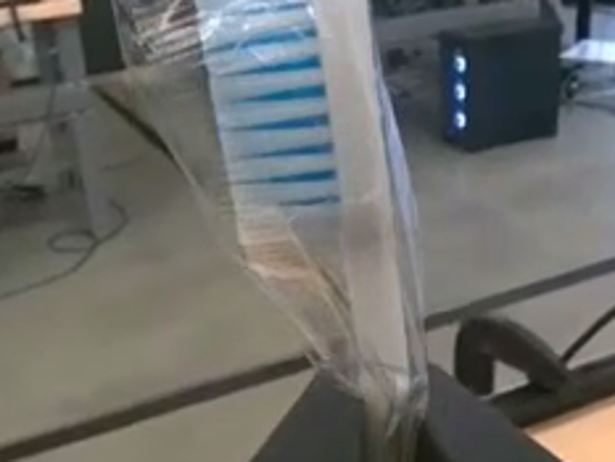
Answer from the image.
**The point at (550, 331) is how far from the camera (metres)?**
2.291

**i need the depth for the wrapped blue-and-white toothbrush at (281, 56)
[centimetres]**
7.4

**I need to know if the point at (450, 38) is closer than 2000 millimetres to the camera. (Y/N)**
N.

